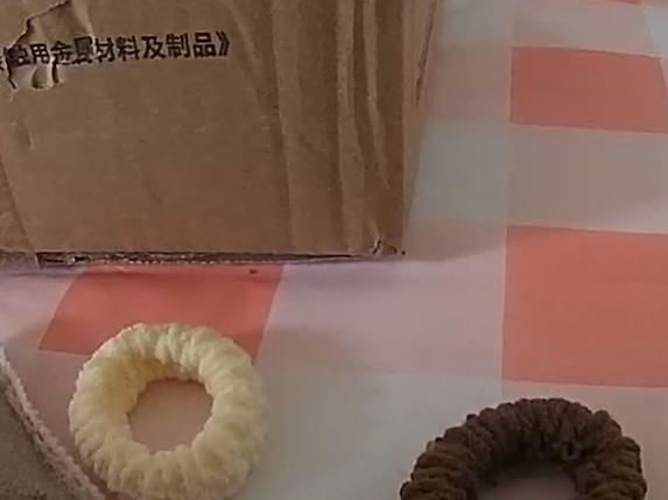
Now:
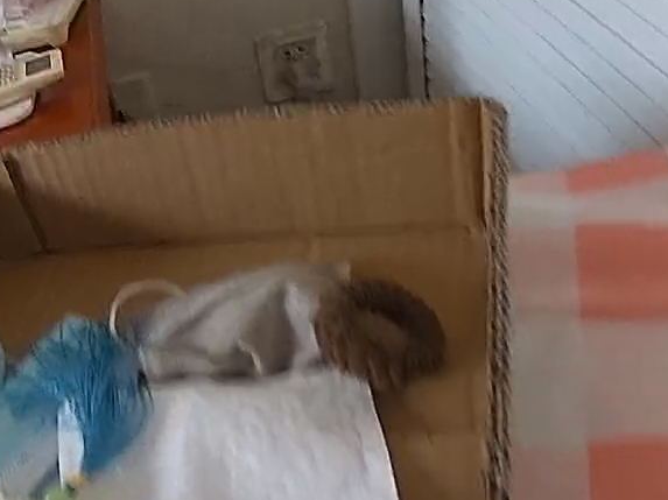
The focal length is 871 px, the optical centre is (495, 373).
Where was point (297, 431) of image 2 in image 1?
out of view
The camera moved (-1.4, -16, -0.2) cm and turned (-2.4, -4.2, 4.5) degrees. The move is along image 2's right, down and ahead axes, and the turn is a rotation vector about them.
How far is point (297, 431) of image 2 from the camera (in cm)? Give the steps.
In image 1: out of view, so can't triangulate
Depth: about 27.9 cm
